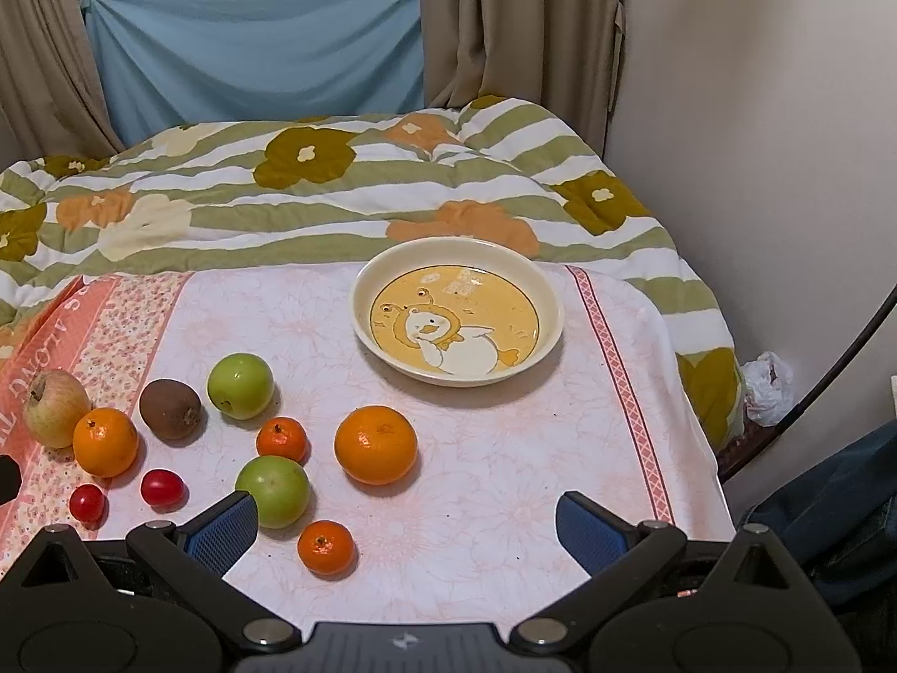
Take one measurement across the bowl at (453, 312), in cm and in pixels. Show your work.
Actual size ~ 19.6 cm
Opposite edges: (350, 312), (562, 312)
Size in the image = 562 - 350 = 212 px
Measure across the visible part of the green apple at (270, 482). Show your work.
Actual size ~ 5.0 cm
Opposite edges: (255, 458), (296, 520)
Size in the image = sqrt((296 - 255)**2 + (520 - 458)**2) = 74 px
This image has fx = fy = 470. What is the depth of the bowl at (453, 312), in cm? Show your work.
Distance from the camera = focal length * actual size / size in the image = 470 * 19.6 / 212 = 43.5 cm
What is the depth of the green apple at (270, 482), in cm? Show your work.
Distance from the camera = focal length * actual size / size in the image = 470 * 5.0 / 74 = 31.8 cm
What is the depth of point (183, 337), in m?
0.45
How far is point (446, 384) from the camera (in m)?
0.38
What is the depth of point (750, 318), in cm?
83.4
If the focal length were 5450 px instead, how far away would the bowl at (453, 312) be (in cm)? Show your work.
Distance from the camera = focal length * actual size / size in the image = 5450 * 19.6 / 212 = 503.9 cm
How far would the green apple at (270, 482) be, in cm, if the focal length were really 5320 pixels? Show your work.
Distance from the camera = focal length * actual size / size in the image = 5320 * 5.0 / 74 = 359.5 cm
